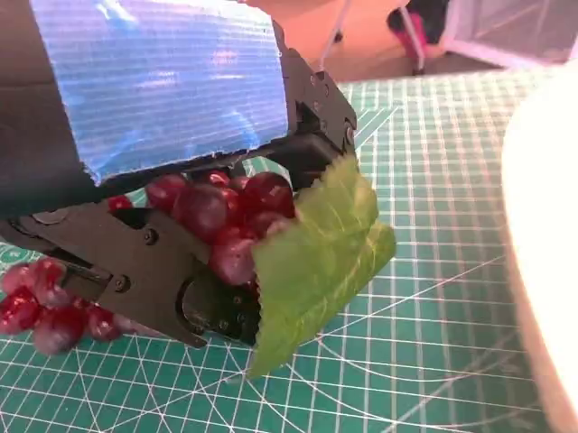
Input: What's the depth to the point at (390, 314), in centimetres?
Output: Roughly 15.0 centimetres from the viewpoint.
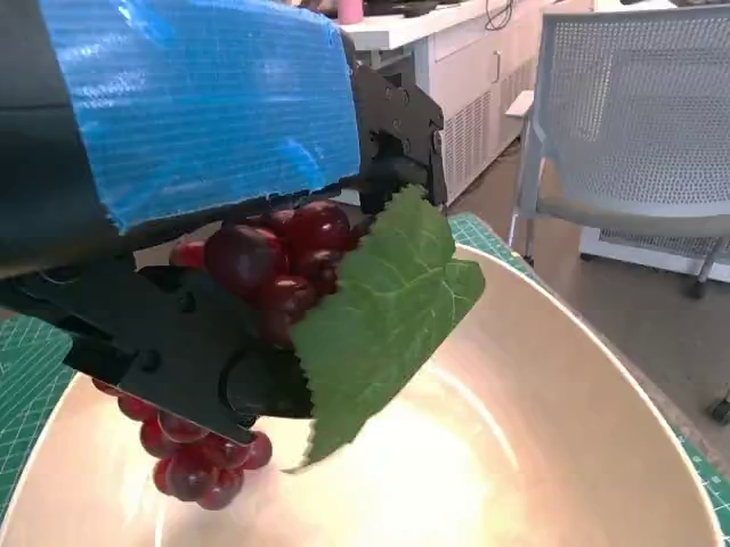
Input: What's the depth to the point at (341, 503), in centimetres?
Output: Roughly 20.1 centimetres from the viewpoint.
